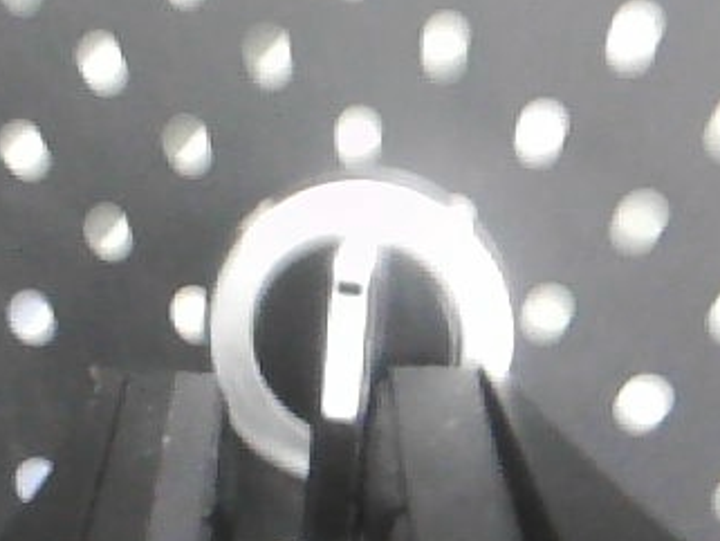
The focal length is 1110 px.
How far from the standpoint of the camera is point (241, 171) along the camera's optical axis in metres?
0.152

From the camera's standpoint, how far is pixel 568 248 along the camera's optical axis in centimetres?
14.9

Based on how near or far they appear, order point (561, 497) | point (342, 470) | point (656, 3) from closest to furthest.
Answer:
point (561, 497)
point (342, 470)
point (656, 3)

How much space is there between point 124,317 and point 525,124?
0.062m

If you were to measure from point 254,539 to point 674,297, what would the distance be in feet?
0.218

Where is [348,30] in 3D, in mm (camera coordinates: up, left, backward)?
(32, 1, -144)

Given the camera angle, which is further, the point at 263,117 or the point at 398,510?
the point at 263,117

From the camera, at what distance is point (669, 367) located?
0.153m

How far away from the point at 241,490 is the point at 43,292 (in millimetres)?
39

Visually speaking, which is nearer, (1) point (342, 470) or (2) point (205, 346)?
(1) point (342, 470)

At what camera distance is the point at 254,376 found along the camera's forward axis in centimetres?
13.4

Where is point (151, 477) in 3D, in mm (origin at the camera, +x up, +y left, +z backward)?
(-17, 18, -96)

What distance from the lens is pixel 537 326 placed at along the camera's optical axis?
152mm

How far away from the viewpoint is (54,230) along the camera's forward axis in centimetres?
15.4

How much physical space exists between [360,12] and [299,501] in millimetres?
68

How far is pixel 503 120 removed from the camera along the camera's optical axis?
0.483 feet

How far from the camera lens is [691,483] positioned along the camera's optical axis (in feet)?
0.504

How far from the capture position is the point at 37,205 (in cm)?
15.4

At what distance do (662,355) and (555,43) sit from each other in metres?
0.044

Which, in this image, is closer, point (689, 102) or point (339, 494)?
point (339, 494)

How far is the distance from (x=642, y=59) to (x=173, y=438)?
0.079m

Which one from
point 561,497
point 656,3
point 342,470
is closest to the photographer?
point 561,497

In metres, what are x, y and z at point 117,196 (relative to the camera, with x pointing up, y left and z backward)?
(0.010, 0.034, -0.153)
